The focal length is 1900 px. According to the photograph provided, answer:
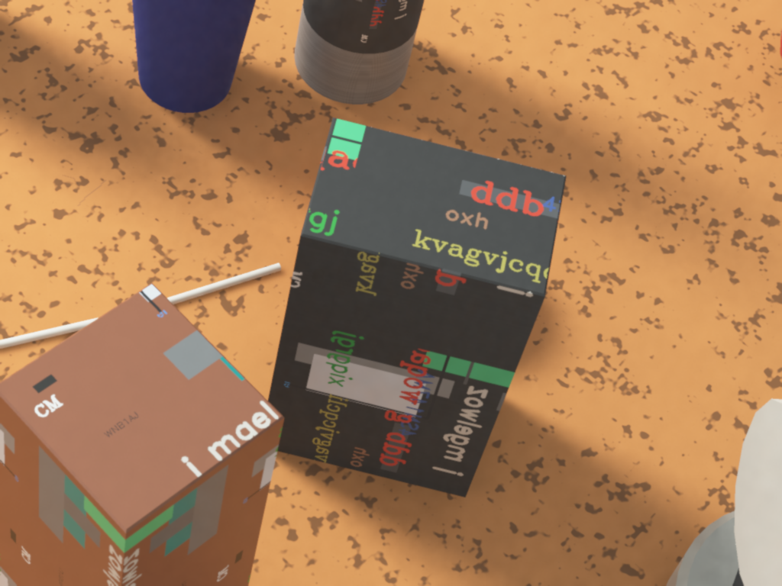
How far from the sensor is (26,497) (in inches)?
26.72

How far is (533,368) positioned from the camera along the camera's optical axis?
35.91 inches

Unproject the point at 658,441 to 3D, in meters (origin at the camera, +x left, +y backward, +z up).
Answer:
(-0.127, -0.900, -0.070)

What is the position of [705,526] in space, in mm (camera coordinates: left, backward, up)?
(-145, -878, -108)

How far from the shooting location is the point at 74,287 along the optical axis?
2.945 ft

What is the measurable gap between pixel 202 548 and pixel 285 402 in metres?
0.150

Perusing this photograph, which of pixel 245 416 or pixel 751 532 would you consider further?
pixel 751 532

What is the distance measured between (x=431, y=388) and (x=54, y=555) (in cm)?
18.4

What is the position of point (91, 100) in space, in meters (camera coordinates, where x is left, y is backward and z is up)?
(0.151, -0.962, 0.097)

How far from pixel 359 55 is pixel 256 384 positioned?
0.601 ft

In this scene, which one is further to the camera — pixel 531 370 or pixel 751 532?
pixel 531 370

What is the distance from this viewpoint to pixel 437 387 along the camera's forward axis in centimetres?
79.7

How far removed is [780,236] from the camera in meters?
0.981

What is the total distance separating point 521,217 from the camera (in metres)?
0.750

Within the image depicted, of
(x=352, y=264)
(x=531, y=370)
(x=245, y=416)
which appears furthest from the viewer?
(x=531, y=370)

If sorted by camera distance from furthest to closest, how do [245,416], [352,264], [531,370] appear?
[531,370] > [352,264] > [245,416]

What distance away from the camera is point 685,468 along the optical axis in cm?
89.4

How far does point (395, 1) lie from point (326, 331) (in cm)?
21.8

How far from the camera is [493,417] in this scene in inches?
31.78

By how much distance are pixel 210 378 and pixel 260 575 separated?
0.198 m

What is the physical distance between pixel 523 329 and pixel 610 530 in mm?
159

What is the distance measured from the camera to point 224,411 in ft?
2.131

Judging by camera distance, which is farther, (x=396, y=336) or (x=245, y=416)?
(x=396, y=336)
